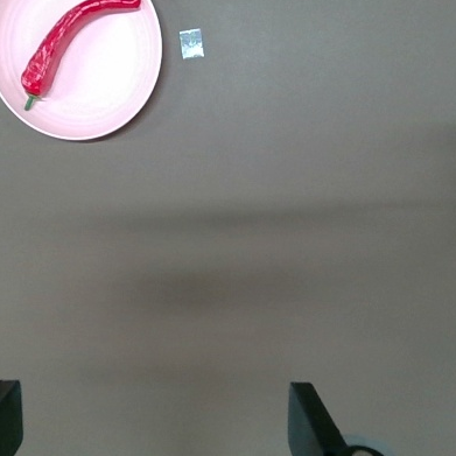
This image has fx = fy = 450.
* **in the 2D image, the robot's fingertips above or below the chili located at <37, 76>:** below
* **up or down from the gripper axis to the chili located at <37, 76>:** up
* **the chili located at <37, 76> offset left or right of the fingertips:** 0.153 meters left
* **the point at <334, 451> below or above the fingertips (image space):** below
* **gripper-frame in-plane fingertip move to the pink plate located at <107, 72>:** 0.078 meters left; 0.199 meters up
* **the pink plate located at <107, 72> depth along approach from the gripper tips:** 0.365 meters
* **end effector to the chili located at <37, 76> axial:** 0.351 meters
